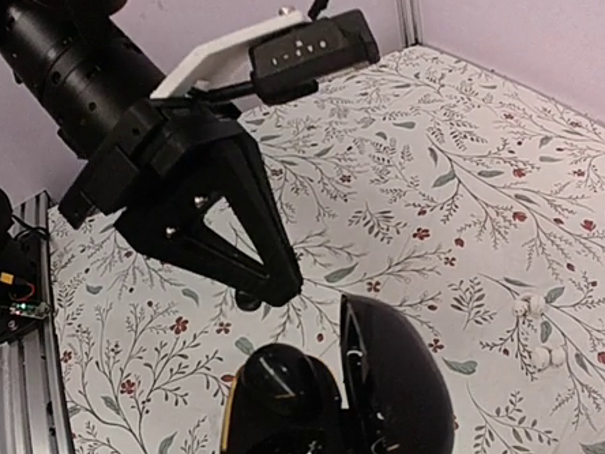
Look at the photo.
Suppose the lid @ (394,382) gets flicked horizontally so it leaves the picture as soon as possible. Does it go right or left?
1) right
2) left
1)
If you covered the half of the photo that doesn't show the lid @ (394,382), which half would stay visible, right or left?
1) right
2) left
1)
